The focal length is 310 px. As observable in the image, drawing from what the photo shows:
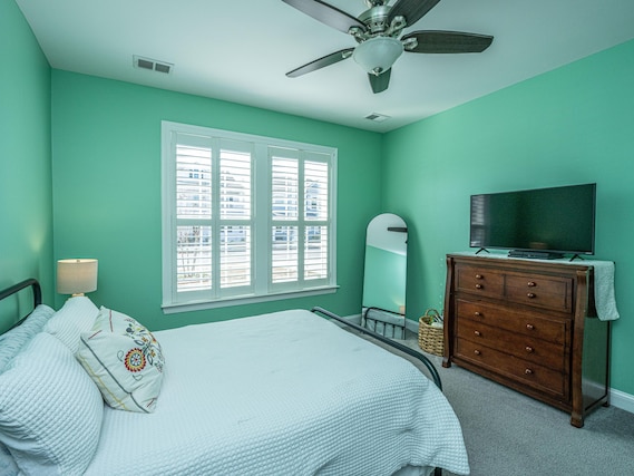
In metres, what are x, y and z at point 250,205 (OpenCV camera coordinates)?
(-0.77, -0.37, 3.55)

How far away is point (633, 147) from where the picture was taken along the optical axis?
240 centimetres

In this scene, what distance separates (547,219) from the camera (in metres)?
2.60

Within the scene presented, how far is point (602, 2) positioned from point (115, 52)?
3.32 meters

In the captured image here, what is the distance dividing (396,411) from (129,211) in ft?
9.20

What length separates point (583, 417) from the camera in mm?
2233

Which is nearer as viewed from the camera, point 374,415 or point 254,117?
point 374,415

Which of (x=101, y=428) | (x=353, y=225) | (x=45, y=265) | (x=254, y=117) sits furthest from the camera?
(x=353, y=225)

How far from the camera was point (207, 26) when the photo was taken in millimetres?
2096

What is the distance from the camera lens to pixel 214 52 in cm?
242

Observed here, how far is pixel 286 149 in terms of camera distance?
150 inches

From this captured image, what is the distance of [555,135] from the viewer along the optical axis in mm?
2817

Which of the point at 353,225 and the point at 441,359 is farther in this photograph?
the point at 353,225

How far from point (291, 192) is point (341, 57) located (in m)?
2.07

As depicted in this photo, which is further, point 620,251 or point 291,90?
point 291,90

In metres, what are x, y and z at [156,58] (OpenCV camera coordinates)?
(-1.30, -1.45, 2.48)

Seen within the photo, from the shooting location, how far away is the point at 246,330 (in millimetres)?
2214

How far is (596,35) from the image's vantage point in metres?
2.30

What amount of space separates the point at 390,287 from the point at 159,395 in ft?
10.5

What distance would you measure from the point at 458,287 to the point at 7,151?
3520 mm

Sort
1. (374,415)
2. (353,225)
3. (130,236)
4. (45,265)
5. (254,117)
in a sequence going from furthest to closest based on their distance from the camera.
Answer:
(353,225), (254,117), (130,236), (45,265), (374,415)

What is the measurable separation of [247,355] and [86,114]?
2592mm

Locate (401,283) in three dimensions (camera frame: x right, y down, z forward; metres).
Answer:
(1.07, 0.58, 4.04)
